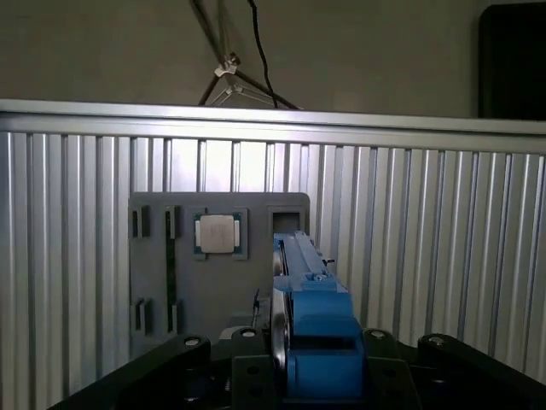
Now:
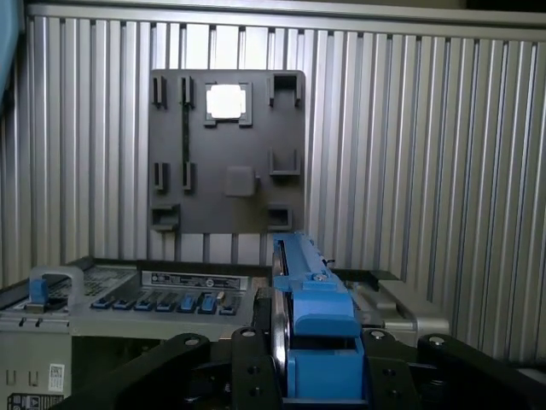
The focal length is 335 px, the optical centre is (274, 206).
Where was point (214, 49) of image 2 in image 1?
[204, 164]
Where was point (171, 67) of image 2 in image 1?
[154, 189]
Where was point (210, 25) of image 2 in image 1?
[199, 139]
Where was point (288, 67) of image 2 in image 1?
[290, 189]
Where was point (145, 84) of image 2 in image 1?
[125, 207]
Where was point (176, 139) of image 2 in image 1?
[160, 272]
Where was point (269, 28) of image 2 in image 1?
[267, 142]
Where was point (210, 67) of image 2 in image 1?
[199, 189]
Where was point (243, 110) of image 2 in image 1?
[237, 243]
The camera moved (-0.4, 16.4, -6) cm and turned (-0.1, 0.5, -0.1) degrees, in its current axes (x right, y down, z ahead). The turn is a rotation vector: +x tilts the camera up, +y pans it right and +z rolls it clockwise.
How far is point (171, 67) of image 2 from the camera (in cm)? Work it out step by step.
In image 1: (154, 189)
Lens distortion: small
Corrected for the turn = (154, 189) rotated by (0.1, -0.5, 0.1) degrees = (151, 188)
Shift in y = 188 - 67 = 121 px
Pixels from centre = 188 - 206 = -18 px
Depth = (focal length × move down - pixels from centre × move ahead) / shift = (335 × 16.4 - (-18) × (-6)) / 121 = (5494 - 108) / 121 = 5386 / 121 = 44.5 cm
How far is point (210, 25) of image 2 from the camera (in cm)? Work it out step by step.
In image 1: (199, 139)
Lens distortion: small
Corrected for the turn = (199, 139) rotated by (0.1, -0.5, 0.1) degrees = (196, 138)
Shift in y = 138 - 25 = 113 px
Pixels from centre = 138 - 206 = -68 px
Depth = (focal length × move down - pixels from centre × move ahead) / shift = (335 × 16.4 - (-68) × (-6)) / 113 = (5494 - 408) / 113 = 5086 / 113 = 45.0 cm
